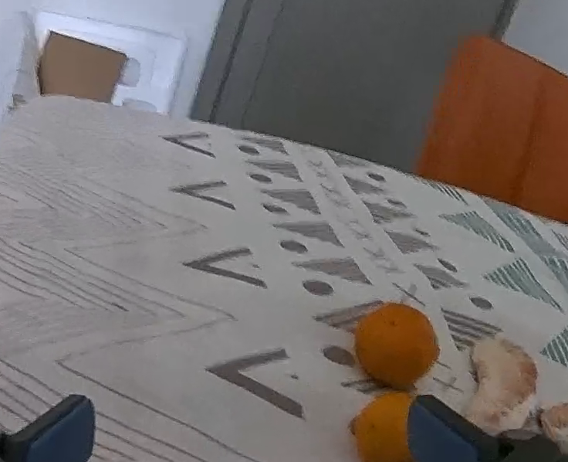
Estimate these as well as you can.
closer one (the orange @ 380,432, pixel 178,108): the orange @ 380,432
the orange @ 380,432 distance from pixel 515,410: 0.10 metres
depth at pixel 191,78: 1.69 metres
